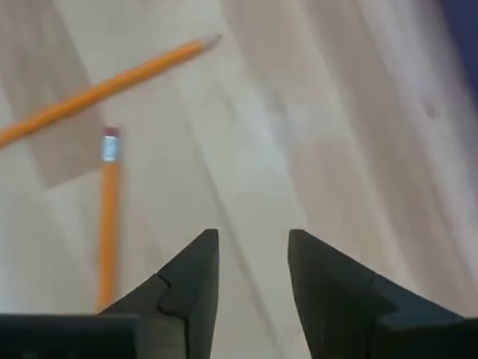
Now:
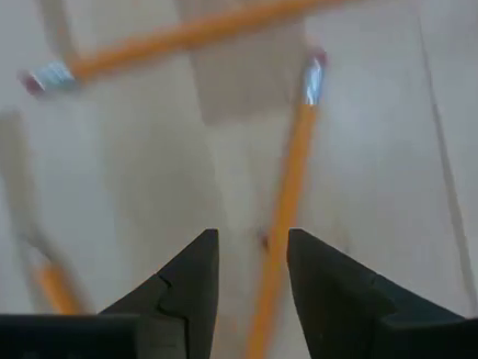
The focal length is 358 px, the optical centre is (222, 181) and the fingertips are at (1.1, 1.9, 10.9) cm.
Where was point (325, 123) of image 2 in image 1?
[126, 179]
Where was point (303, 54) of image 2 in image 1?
[102, 131]
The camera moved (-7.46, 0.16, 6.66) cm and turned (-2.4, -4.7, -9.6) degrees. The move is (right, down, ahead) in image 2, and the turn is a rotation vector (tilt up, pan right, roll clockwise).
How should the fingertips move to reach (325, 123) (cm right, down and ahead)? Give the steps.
Match in image 1: (126, 179)
Lens distortion: small
Corrected for the turn = (126, 179) rotated by (2.4, 4.7, 9.6) degrees = (159, 151)
Disparity in x = 159 - 325 = -166 px
Pixels from centre = 159 - 222 = -63 px
Depth = (focal length * move right - pixels from centre * move ahead) / disparity = (358 * (-7.46) - (-63) * 6.66) / (-166) = (-2670.68 - (-419.58)) / (-166) = -2251.1 / (-166) = 13.6 cm
Right of the camera = (x - centre x) * depth / focal length = (325 - 222) * 13.6 / 358 = 3.9 cm
Down from the camera = (y - centre y) * depth / focal length = (123 - 181) * 13.6 / 358 = -2.2 cm
Offset = (right, down, depth) - fingertips = (3.9, -2.2, 13.6) - (1.1, 1.9, 10.9) = (2.8, -4.1, 2.7) cm
If I closed now, would that point be between the fingertips? no
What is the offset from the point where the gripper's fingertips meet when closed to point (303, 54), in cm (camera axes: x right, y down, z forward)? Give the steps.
Match in image 1: (102, 131)
Lens distortion: small
Corrected for the turn = (102, 131) rotated by (2.4, 4.7, 9.6) degrees = (144, 100)
Disparity in x = 144 - 303 = -159 px
Pixels from centre = 144 - 222 = -78 px
Depth = (focal length * move right - pixels from centre * move ahead) / disparity = (358 * (-7.46) - (-78) * 6.66) / (-159) = (-2670.68 - (-519.48)) / (-159) = -2151.2 / (-159) = 13.5 cm
Right of the camera = (x - centre x) * depth / focal length = (303 - 222) * 13.5 / 358 = 3.1 cm
Down from the camera = (y - centre y) * depth / focal length = (54 - 181) * 13.5 / 358 = -4.8 cm
Offset = (right, down, depth) - fingertips = (3.1, -4.8, 13.5) - (1.1, 1.9, 10.9) = (2.0, -6.7, 2.6) cm
If I closed now, would that point be between the fingertips? no
